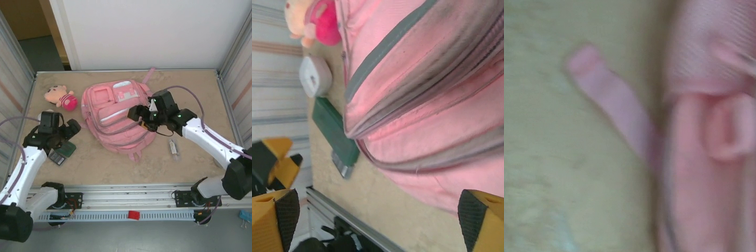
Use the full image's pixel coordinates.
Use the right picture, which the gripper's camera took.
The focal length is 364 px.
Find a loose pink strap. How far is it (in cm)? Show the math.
Position in the image: (611, 98)
Opposite edges: (573, 52), (651, 142)
Span in the image = sqrt((651 - 573)^2 + (142 - 52)^2) = 119 px
Real span: about 8.3 cm
Distance from the camera = focal length * real span / span in the image = 364 * 8.3 / 119 = 25.4 cm
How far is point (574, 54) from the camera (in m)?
0.24
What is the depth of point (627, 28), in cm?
25.6
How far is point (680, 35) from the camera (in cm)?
23.4
